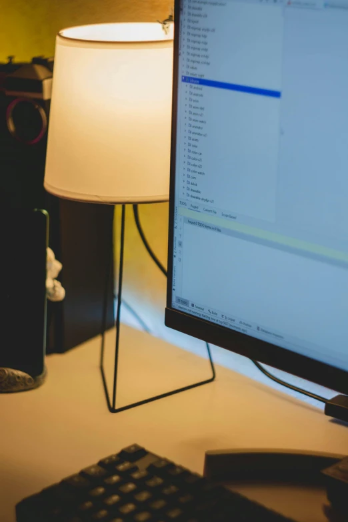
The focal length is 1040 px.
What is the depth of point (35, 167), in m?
1.089
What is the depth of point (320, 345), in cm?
87.6
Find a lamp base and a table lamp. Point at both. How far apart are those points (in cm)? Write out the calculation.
Lamp base: at (118, 316), depth ≈ 103.4 cm
Table lamp: at (111, 124), depth ≈ 96.2 cm
Gap in the image plane ≈ 18.2 cm
Depth gap = 103.4 - 96.2 = 7.2 cm
Distance = √(gap in the image plane² + depth gap²) = √(18.2² + 7.2²) = 19.6 cm
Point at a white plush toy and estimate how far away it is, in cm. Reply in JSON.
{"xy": [51, 279], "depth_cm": 108.7}
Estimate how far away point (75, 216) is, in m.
1.112
